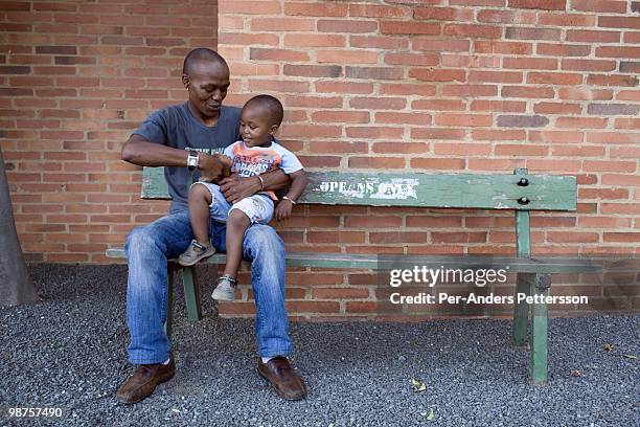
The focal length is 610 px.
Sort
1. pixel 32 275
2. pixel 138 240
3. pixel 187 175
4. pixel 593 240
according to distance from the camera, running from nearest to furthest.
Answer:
pixel 138 240, pixel 187 175, pixel 593 240, pixel 32 275

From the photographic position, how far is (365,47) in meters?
3.50

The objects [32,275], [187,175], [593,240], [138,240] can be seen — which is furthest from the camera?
[32,275]

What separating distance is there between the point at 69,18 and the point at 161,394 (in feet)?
10.9

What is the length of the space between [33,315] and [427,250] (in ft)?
7.89

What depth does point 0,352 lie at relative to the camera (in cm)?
312

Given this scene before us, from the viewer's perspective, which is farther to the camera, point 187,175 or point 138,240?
point 187,175

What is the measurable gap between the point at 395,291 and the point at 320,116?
1.18 metres

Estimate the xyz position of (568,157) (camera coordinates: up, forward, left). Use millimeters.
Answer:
(338, 3686, -1500)

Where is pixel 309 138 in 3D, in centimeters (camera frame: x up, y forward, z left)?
(44, 356, 6)

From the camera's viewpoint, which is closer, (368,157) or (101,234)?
(368,157)

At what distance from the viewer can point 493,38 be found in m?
3.56

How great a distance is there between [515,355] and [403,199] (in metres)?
1.03

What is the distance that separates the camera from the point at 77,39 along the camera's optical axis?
4770 mm

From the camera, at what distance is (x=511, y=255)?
374 cm

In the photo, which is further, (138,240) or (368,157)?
(368,157)

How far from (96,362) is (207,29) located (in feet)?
9.57

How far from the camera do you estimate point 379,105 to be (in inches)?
140

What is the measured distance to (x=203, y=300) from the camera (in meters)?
4.18

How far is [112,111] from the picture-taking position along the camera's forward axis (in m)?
4.84

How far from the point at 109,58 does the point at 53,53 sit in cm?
42

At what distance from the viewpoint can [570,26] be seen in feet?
11.8

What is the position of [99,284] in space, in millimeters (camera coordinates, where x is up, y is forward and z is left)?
(-515, 4449, 1605)
